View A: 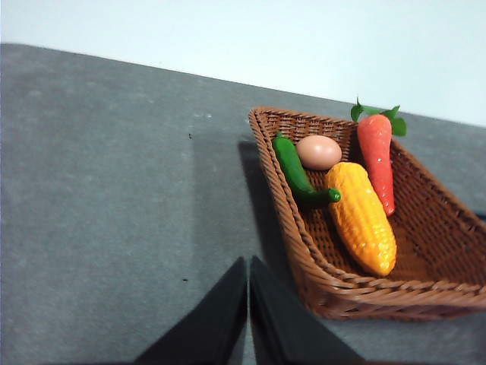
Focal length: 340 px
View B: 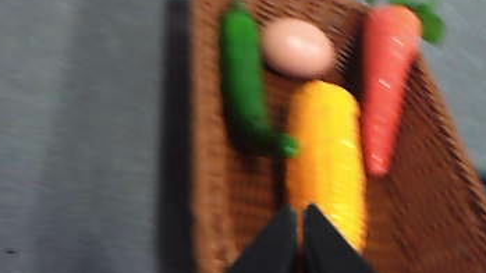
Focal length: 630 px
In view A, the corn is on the right.
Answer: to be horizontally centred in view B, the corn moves left.
